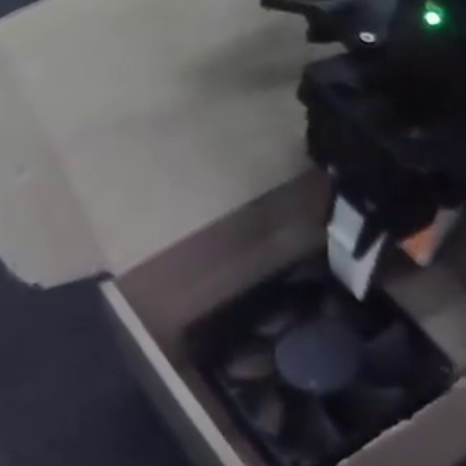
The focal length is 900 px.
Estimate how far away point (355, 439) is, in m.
0.40
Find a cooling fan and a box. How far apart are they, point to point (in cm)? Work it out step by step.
Cooling fan: at (313, 366), depth ~ 41.0 cm
Box: at (116, 131), depth ~ 37.8 cm
Offset in the image plane ~ 13.6 cm
Depth offset = 41.0 - 37.8 = 3.2 cm
Straight-line distance = sqrt(offset in the image plane**2 + depth offset**2) = sqrt(13.6**2 + 3.2**2) = 14.0 cm
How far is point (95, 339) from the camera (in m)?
0.47
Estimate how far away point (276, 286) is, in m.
0.44
